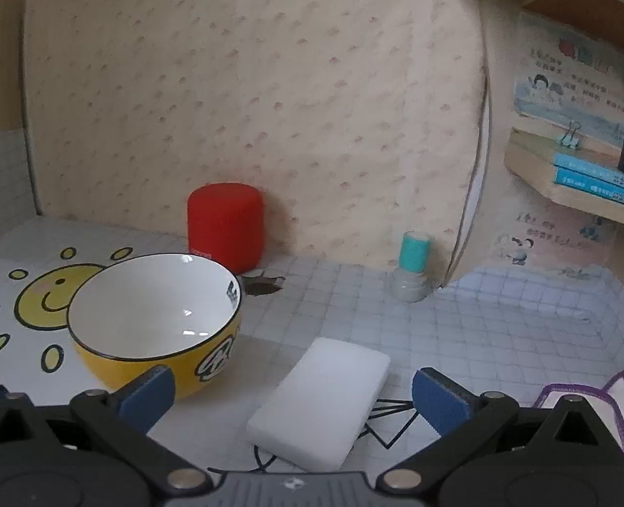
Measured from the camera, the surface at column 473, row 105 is 284 mm away.
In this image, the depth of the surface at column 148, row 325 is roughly 236 mm.
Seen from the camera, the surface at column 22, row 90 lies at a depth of 380 mm.
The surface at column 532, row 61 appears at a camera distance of 238 mm.
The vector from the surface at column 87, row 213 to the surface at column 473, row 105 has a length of 498 mm.
